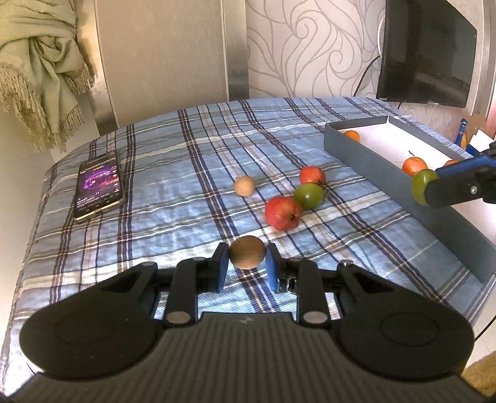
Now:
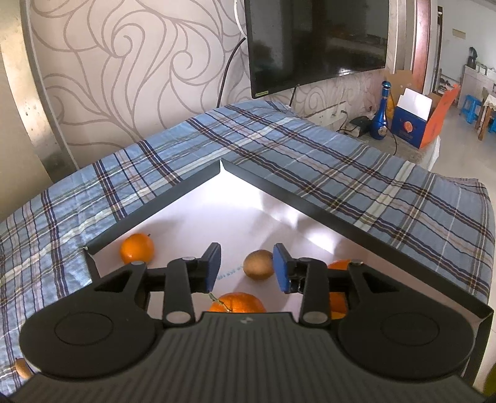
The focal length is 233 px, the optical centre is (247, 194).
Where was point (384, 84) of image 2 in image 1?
[463, 121]
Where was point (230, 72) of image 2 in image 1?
[364, 77]
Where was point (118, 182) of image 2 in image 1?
[307, 114]
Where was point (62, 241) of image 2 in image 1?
[271, 130]
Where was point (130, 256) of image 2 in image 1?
[352, 138]
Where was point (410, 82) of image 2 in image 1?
[483, 127]
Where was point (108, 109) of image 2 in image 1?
[281, 71]
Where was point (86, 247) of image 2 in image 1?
[328, 124]
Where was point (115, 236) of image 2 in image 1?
[340, 127]
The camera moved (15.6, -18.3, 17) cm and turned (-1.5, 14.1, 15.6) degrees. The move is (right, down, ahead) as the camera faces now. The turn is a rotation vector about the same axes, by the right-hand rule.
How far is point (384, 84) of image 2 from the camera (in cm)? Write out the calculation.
Match in image 1: (463, 121)
Lens distortion: too large to triangulate
Depth by eye: about 89.6 cm
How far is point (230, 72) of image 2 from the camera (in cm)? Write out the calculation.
Match in image 1: (364, 77)
Lens distortion: too large to triangulate
Depth by eye: about 56.8 cm
